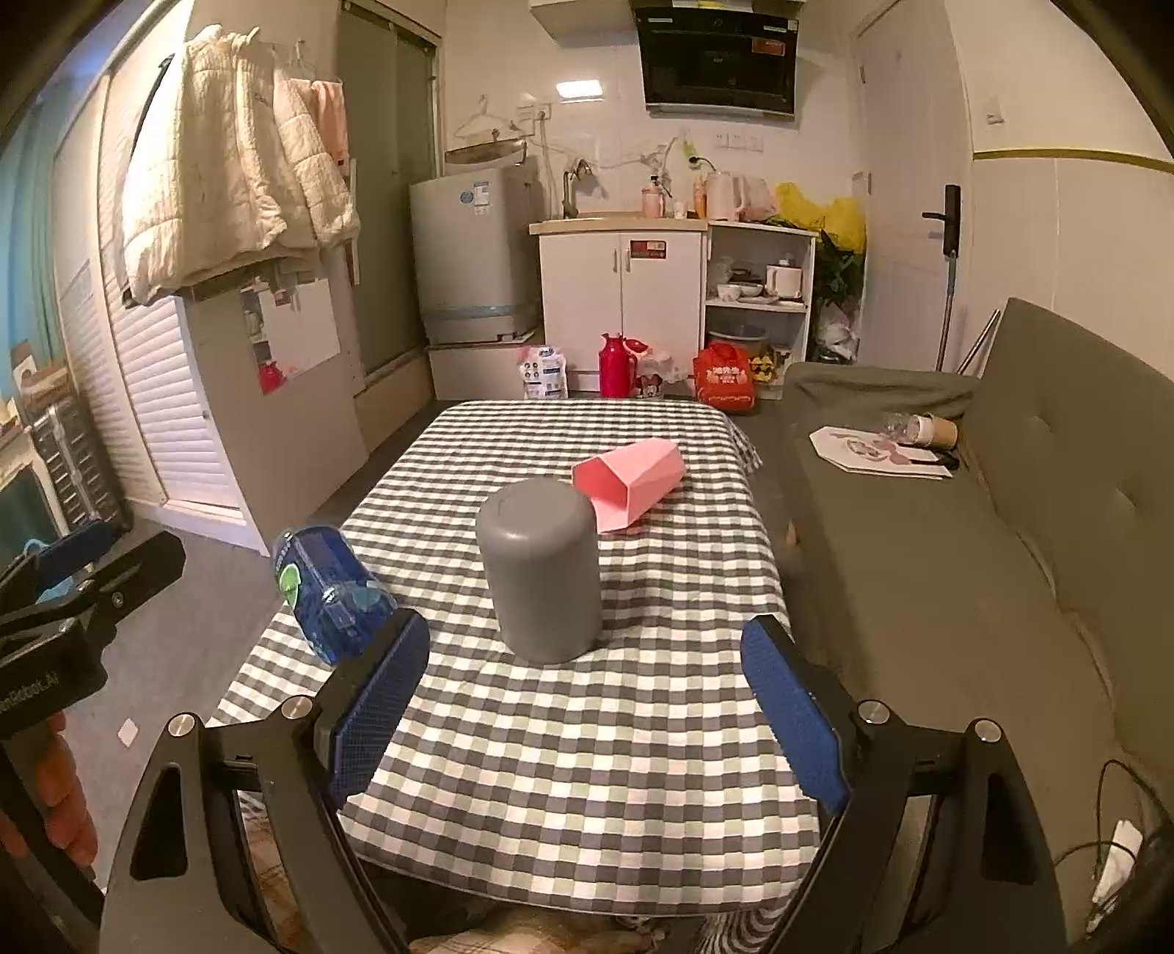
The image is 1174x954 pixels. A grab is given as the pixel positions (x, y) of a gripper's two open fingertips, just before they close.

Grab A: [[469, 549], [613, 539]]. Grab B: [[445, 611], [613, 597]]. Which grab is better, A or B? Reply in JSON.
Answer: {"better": "A", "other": "misses"}

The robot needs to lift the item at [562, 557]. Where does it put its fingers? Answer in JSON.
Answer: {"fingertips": [[464, 561], [615, 539]]}

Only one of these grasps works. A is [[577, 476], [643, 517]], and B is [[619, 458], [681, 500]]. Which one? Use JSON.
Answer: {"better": "B", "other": "blocked"}

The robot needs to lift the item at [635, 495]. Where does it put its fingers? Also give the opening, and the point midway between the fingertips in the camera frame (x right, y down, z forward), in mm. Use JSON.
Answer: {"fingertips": [[605, 471], [687, 484]], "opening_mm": 76, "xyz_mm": [52, -13, 399]}

